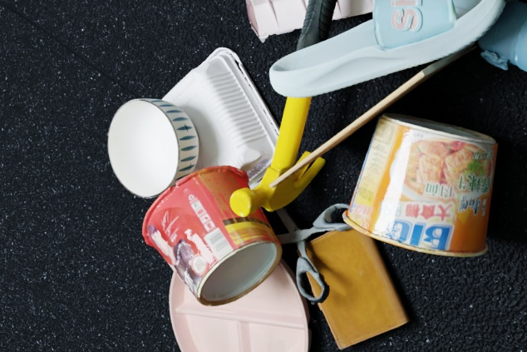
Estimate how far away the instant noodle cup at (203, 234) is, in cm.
87.4
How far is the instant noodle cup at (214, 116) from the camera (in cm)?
95.2
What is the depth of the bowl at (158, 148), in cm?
91.3
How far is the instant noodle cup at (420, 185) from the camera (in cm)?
76.4
